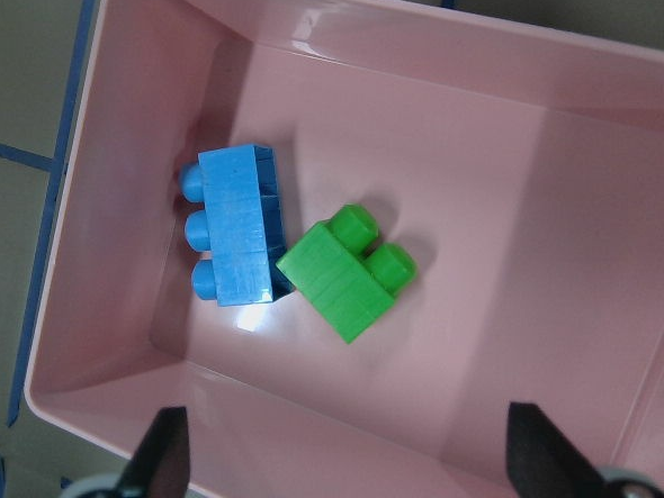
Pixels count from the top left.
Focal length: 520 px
I need the approach-axis distance from the fingertips to the shallow pink plastic box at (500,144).
=> 5.9 inches
Point the gripper at the shallow pink plastic box: going by the camera picture, up or down?
=> up
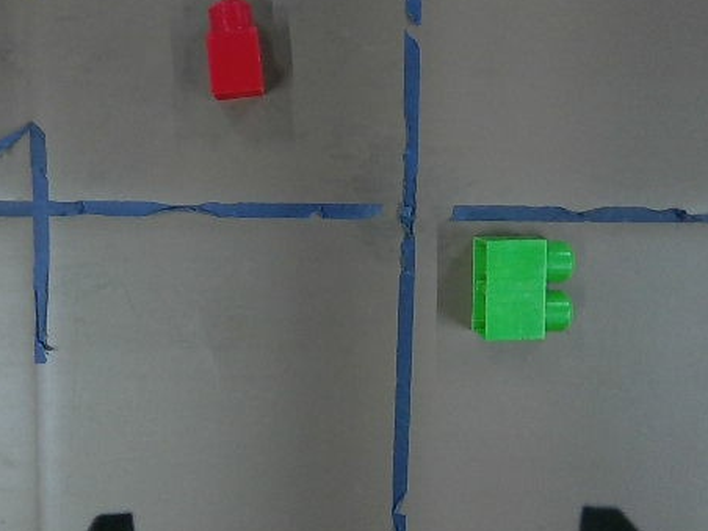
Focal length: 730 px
I need the approach-axis distance from the fingertips to the red block.
=> 11.4 inches
Point the gripper at the red block: going by the camera picture, up or down?
=> up
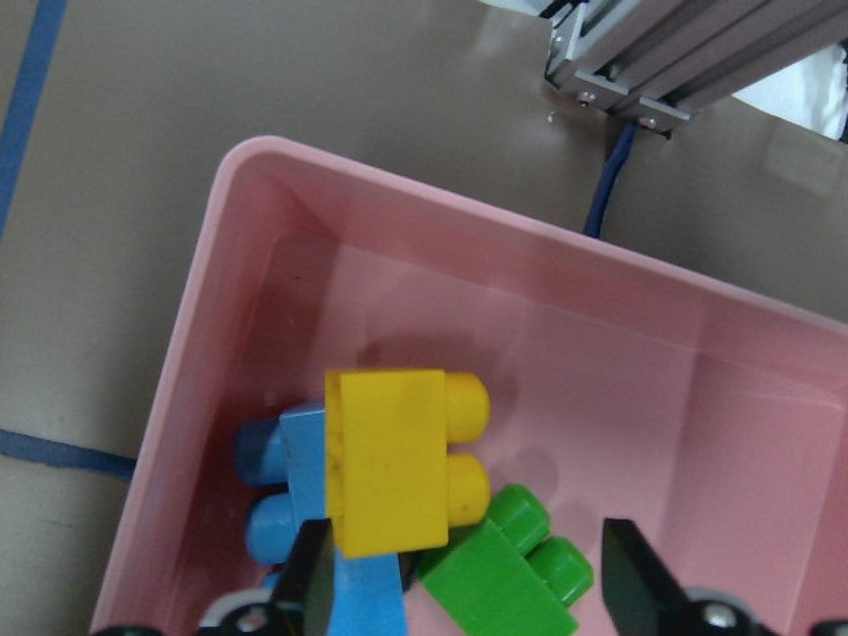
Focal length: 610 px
I need the approach-axis distance from the fingertips to the yellow block.
=> 2.1 inches
